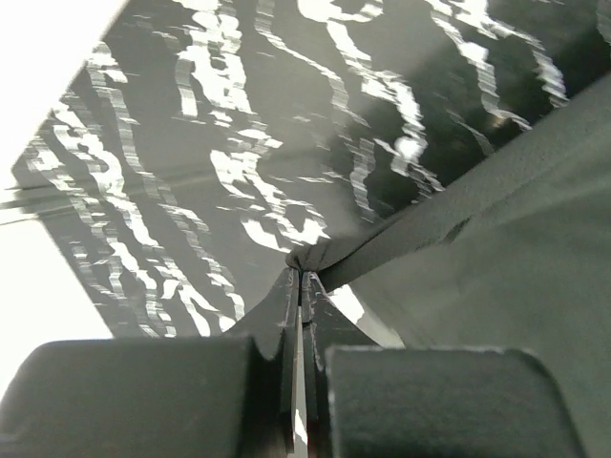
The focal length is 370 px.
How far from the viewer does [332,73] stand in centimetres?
21.8

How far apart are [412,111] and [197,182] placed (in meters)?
0.160

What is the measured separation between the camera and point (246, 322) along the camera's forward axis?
0.091m

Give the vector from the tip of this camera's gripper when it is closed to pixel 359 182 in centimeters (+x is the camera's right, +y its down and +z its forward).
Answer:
(3.4, -5.0, 7.9)

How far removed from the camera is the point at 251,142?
25.0 centimetres

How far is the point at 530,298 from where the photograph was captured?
21.5 centimetres

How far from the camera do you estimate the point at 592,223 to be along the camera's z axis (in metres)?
0.192

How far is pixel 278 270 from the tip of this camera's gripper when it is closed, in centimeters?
12.1

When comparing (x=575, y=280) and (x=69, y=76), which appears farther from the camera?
(x=69, y=76)

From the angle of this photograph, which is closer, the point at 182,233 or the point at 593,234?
the point at 593,234

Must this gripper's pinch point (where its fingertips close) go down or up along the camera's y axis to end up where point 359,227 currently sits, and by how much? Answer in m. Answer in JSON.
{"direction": "up", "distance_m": 0.022}

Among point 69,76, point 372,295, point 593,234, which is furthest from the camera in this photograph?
point 69,76

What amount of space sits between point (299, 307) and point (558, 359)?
19.5 cm

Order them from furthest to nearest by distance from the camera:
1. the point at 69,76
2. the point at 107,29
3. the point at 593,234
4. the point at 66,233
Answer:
the point at 66,233 > the point at 69,76 > the point at 107,29 > the point at 593,234

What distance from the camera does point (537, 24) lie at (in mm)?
174

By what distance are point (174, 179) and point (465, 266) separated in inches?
8.49

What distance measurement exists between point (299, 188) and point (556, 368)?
7.48 inches

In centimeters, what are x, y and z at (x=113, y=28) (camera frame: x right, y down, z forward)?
(-14.3, -15.1, 27.2)

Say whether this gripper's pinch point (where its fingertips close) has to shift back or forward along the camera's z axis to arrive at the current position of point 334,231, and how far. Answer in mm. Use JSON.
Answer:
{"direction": "forward", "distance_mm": 94}

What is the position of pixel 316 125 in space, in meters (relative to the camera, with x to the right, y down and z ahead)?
(0.006, -0.066, 0.230)

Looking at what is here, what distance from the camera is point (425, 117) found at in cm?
20.4

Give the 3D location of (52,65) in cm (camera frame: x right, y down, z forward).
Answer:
(-20.6, -13.6, 29.9)

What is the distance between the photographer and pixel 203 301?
0.998 feet

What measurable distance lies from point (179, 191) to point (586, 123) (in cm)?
25.6

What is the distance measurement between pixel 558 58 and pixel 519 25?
0.080 feet

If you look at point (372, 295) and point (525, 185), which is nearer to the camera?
point (525, 185)

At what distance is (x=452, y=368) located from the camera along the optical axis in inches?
1.29
